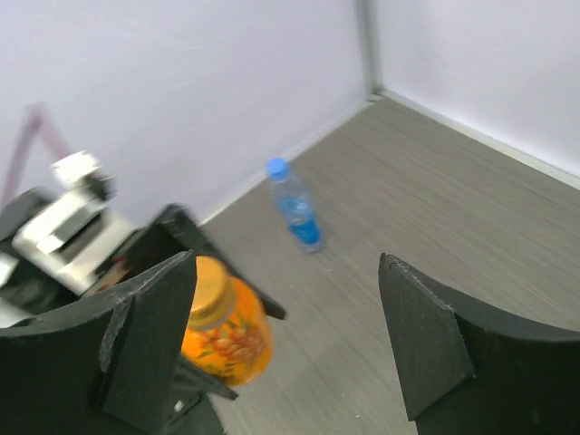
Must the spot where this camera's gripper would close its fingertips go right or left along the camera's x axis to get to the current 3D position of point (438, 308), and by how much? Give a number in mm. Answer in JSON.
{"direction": "right", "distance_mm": 40}

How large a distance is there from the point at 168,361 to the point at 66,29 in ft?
2.013

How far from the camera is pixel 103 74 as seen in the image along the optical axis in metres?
0.597

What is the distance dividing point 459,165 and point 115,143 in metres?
0.672

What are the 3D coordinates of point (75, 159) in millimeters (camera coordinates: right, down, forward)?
(-148, -39, 241)

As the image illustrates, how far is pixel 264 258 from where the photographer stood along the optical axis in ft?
2.310

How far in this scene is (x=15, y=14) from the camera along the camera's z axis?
1.634 feet

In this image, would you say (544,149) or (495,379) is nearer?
(495,379)

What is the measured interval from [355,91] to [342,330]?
2.064 feet

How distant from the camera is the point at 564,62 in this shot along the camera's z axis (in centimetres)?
53.9

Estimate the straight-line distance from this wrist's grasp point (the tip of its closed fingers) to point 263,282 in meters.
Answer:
0.536

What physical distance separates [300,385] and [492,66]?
2.127ft

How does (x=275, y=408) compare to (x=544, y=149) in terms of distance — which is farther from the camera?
(x=544, y=149)

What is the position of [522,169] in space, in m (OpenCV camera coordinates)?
(0.433, -0.090, 0.658)

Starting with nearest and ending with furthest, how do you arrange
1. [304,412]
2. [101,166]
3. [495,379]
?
[495,379]
[304,412]
[101,166]

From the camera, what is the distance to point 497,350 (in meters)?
0.065

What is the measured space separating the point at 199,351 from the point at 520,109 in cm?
69.9

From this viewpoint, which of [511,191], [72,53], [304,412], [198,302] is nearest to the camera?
[198,302]

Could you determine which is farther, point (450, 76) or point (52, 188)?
point (450, 76)

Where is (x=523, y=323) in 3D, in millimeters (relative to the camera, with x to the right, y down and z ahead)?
(50, 23, 76)

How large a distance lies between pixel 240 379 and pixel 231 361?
0.110 ft

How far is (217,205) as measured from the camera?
2.900 feet

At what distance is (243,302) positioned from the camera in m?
0.232

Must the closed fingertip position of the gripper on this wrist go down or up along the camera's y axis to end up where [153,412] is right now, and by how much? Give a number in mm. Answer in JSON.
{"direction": "down", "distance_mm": 42}

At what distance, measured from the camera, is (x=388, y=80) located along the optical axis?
910 mm

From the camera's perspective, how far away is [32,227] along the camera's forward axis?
0.211 metres

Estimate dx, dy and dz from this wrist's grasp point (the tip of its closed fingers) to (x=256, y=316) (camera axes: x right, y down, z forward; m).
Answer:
(-0.021, 0.050, 0.093)
